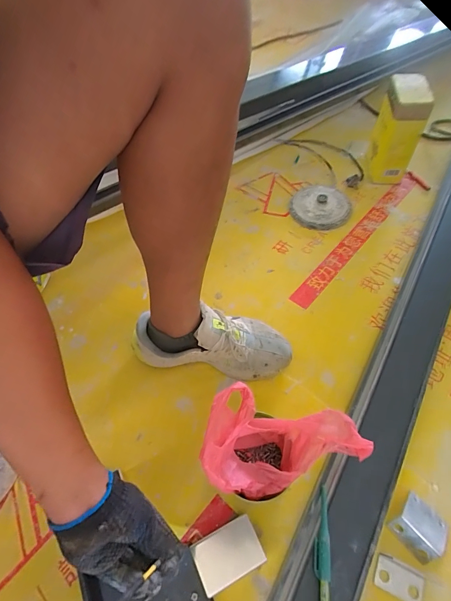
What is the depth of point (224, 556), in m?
0.441
